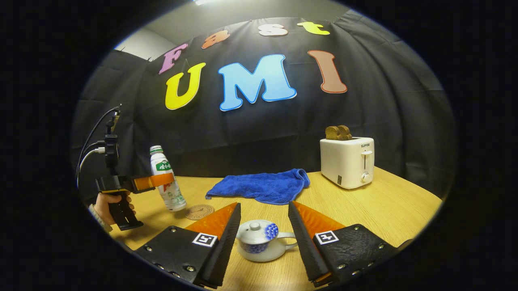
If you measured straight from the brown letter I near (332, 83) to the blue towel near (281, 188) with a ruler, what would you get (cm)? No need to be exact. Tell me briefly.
Best guess: 61 centimetres.
